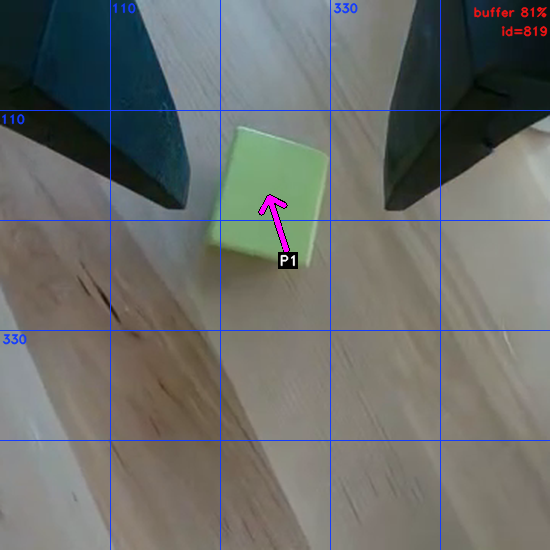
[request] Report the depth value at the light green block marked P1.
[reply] Estimated at 14.1 cm.
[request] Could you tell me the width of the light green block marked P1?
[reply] The light green block marked P1: about 2.9 cm.
